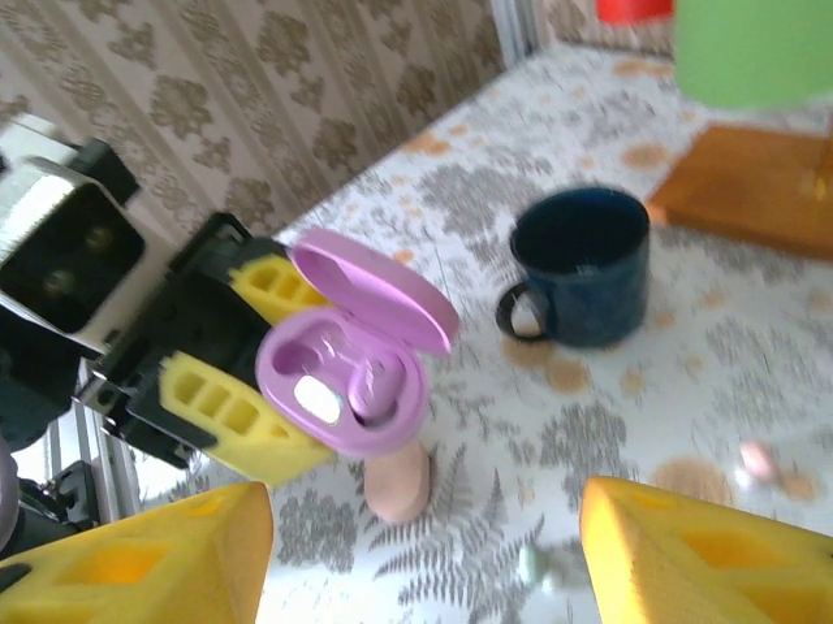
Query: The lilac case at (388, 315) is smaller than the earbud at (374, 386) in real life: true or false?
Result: false
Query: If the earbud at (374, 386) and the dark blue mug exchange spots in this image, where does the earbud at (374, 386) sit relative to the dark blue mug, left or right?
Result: right
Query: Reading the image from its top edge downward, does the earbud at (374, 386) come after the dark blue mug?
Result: yes
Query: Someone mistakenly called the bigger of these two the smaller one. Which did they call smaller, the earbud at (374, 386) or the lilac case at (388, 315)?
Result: the lilac case
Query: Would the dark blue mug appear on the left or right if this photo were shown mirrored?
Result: left
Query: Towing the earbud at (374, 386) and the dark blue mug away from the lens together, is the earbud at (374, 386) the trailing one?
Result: yes
